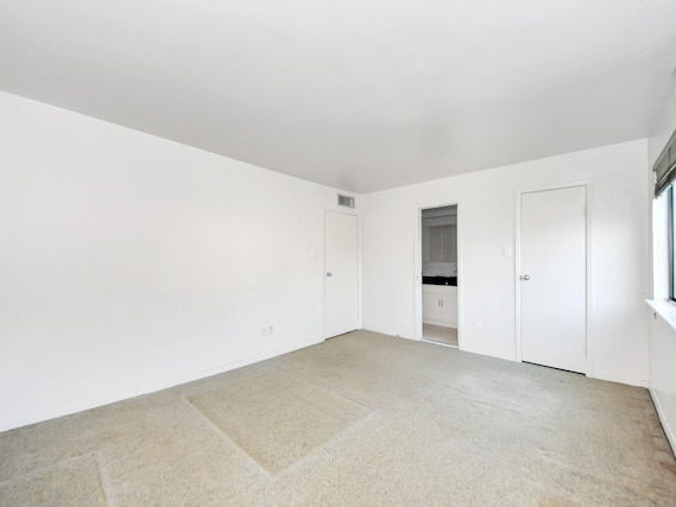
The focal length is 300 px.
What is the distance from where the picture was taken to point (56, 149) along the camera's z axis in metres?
2.40

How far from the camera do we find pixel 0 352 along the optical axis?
2.18 meters

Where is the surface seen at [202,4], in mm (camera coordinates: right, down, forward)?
(-603, -1123, 1367)

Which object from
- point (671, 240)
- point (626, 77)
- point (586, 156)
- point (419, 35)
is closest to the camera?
point (419, 35)

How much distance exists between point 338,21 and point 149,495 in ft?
8.43

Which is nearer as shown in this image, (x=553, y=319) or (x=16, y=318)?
(x=16, y=318)

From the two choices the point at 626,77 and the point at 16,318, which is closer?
the point at 626,77

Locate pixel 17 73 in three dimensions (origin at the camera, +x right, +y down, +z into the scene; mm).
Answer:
(-1992, -1128, 1960)

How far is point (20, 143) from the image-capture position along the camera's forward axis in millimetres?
2277

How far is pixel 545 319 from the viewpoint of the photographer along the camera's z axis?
318 cm

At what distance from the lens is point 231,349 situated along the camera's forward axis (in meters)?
3.36

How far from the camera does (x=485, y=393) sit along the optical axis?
2.60 m

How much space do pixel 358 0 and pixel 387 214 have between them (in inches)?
139

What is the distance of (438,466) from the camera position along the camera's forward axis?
1.71 meters

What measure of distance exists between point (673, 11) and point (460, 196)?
2.64 metres

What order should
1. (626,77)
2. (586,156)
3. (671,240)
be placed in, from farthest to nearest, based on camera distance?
(586,156), (671,240), (626,77)

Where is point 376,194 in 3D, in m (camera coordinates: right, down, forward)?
(0.65, -0.99, 4.88)

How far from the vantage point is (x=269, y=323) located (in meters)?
3.74

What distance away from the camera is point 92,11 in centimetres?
144

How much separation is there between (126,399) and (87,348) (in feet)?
1.80

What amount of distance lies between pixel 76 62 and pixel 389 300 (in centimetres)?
416

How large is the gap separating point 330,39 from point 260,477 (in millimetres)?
2406

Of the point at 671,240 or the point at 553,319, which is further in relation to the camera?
the point at 553,319
